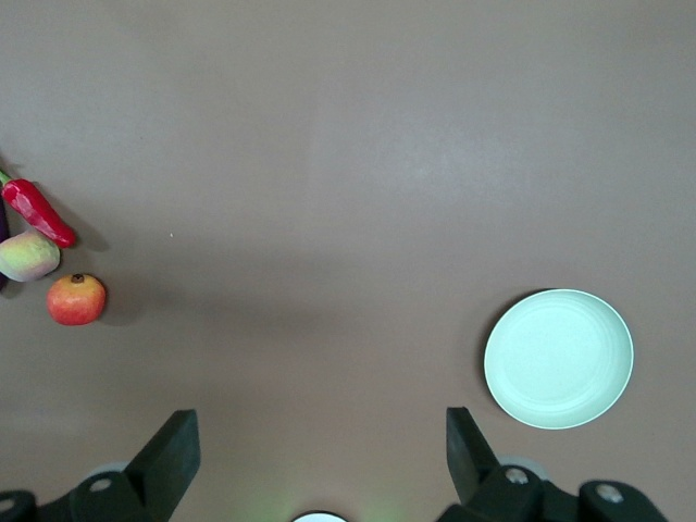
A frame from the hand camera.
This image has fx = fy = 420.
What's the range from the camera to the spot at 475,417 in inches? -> 26.6
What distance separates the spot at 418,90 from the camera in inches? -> 24.0
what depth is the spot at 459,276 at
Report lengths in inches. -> 25.4
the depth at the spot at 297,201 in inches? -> 25.2
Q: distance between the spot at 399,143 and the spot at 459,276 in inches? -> 8.7
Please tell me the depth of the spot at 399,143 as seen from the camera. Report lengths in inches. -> 24.4
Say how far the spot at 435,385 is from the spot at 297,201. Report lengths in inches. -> 14.3
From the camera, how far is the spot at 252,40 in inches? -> 24.0
